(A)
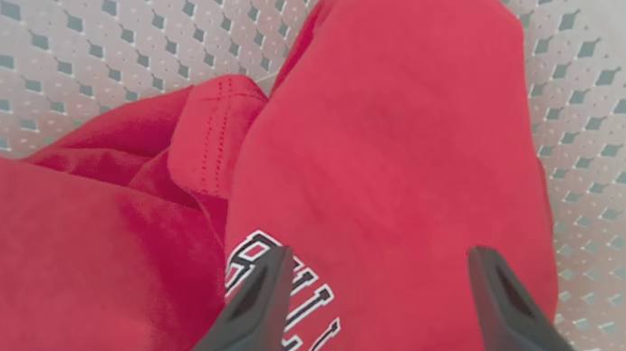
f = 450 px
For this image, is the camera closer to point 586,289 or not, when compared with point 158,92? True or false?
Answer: true
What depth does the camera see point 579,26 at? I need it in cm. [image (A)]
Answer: I'd say 13.0 cm.
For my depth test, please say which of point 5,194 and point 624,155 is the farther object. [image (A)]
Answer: Point 5,194, I'd say.
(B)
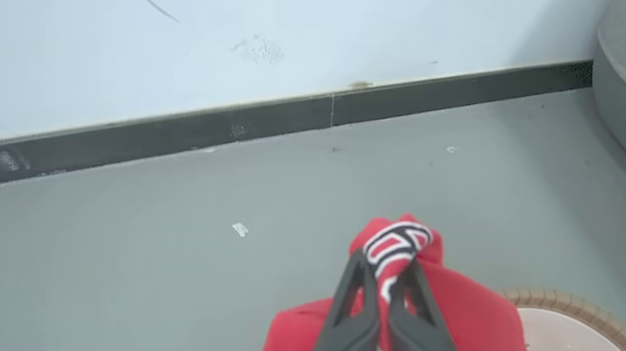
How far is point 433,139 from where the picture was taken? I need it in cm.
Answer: That's 51.5 cm.
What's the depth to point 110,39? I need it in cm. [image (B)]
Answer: Approximately 39.6 cm.
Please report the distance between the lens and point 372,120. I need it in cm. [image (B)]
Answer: Around 53.3 cm.
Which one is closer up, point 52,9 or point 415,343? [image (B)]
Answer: Point 415,343 is closer.
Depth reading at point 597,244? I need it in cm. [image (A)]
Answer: Roughly 15.4 cm.
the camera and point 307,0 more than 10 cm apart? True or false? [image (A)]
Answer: true
